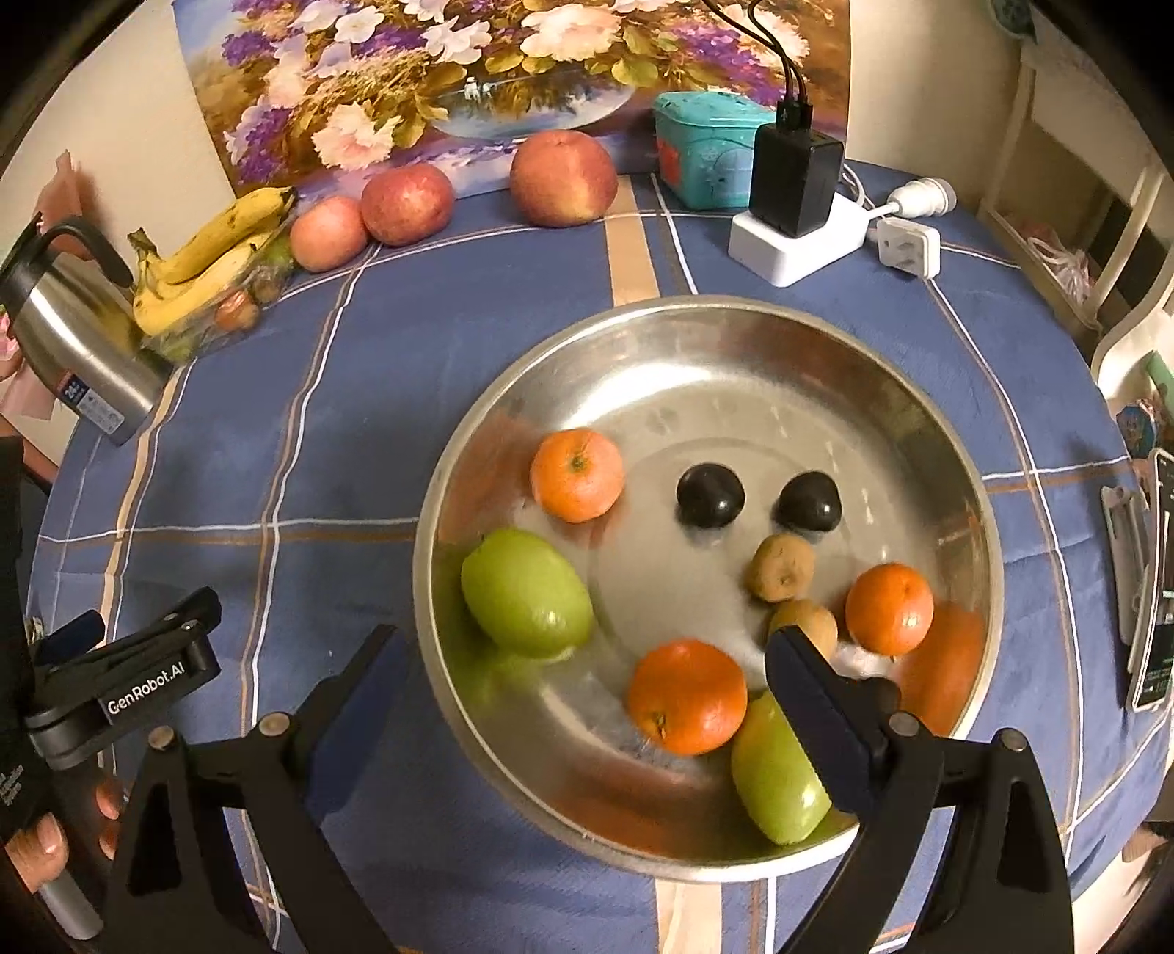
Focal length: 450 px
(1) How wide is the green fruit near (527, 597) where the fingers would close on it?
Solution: 4.8cm
